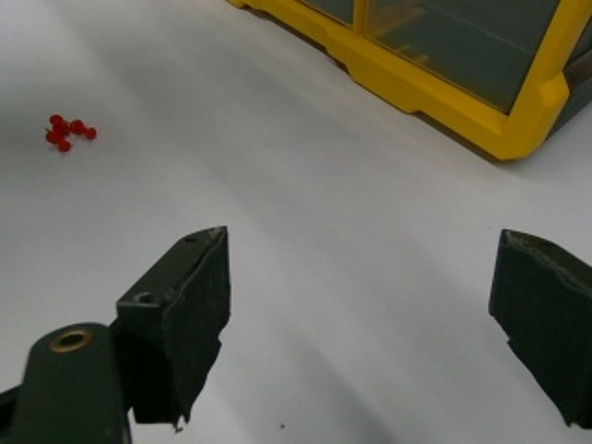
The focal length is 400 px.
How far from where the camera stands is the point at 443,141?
235 mm

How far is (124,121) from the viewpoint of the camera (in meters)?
0.27

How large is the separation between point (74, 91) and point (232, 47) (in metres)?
0.12

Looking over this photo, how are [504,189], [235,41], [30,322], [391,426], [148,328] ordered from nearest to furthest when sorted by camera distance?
[148,328] → [391,426] → [30,322] → [504,189] → [235,41]

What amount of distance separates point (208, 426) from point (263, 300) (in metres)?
0.05

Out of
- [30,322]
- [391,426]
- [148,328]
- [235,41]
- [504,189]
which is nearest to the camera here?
[148,328]

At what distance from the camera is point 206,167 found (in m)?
0.23

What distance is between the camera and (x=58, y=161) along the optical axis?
0.805 ft

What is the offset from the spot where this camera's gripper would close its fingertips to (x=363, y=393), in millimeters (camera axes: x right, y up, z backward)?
(10, -59, -40)

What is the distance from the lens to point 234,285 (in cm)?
18.5

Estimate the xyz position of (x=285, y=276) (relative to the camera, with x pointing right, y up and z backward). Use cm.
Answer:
(-0.4, -2.5, -18.6)

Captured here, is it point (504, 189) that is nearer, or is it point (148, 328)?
point (148, 328)

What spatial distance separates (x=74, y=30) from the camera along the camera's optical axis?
347 millimetres

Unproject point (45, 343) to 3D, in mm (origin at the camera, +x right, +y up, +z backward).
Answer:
(-41, -20, -68)

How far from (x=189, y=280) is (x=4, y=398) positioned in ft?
0.10

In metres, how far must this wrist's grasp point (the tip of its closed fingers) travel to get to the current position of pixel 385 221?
0.10

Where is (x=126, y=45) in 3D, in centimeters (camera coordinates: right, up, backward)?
(-13.4, 14.0, -32.6)

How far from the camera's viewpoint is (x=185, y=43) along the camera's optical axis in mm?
323

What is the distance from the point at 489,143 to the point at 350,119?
0.08 metres

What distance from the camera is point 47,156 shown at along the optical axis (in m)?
0.25

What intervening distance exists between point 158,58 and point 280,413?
27.1cm

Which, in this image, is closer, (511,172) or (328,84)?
(511,172)

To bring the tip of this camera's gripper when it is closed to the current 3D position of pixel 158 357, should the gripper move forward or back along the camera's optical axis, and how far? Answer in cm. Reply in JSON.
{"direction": "back", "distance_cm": 4.1}

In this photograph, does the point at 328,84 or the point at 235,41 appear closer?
the point at 328,84

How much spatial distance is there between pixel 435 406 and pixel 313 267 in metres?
0.08

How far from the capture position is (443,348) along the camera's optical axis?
16.0cm

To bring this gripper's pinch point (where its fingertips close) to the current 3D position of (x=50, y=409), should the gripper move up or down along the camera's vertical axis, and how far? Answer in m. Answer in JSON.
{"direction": "down", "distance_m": 0.018}
